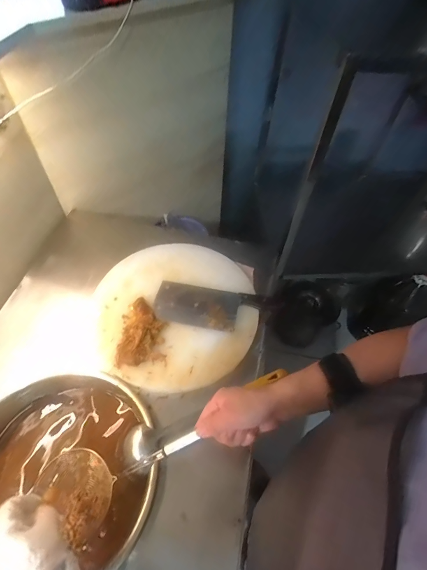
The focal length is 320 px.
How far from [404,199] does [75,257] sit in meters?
1.286

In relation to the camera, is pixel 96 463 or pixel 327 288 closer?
pixel 96 463

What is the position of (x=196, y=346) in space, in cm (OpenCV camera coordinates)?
(-3.7, 12.8, 65.9)

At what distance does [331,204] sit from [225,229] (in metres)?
0.526

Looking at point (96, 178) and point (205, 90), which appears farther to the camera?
point (96, 178)

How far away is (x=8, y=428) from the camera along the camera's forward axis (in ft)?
1.985

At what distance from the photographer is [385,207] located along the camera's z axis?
1.355m

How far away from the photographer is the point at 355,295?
150.9cm

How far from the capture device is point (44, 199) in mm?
794

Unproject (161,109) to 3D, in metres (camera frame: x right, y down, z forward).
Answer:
(-0.190, -0.646, 1.161)

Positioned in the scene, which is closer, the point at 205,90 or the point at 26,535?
the point at 26,535

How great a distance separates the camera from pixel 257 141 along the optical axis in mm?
1234

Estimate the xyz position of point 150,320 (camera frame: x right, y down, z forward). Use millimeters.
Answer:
(-133, 75, 665)

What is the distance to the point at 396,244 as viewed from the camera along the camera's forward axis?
5.169ft

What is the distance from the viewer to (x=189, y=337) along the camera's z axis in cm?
66.8

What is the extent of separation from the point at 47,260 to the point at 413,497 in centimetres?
85.1

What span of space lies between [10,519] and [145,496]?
21.4 cm

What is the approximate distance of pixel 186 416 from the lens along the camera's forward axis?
58.6 cm

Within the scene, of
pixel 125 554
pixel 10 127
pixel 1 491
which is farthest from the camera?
pixel 10 127

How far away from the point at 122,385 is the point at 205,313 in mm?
222

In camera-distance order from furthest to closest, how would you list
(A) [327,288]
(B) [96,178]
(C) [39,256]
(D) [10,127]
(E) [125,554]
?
(A) [327,288], (B) [96,178], (C) [39,256], (D) [10,127], (E) [125,554]

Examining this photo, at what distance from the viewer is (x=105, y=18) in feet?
2.104

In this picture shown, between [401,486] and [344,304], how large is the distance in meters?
1.415
